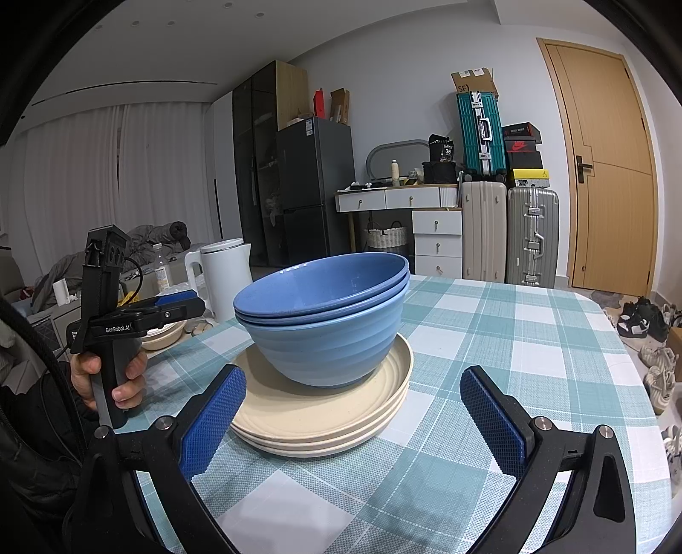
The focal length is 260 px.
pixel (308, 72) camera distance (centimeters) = 238.1
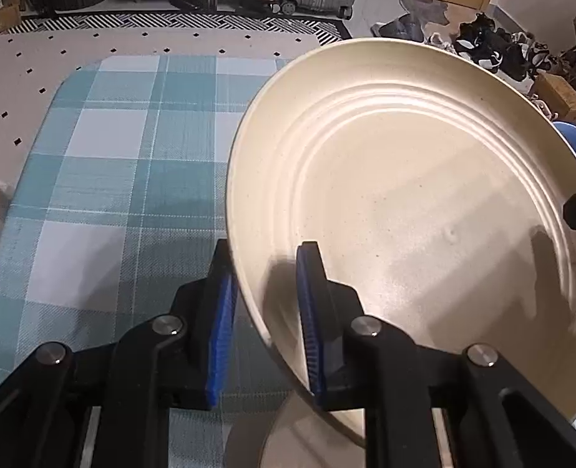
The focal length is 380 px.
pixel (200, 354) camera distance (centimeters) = 7.9
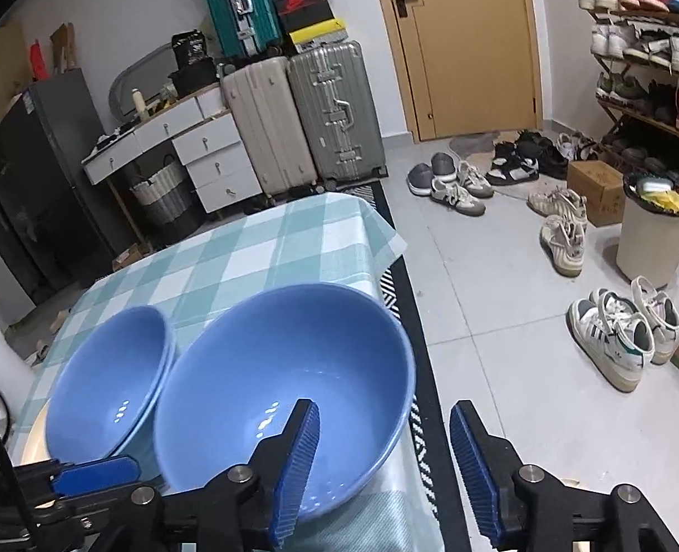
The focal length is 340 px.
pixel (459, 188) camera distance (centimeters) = 145.6
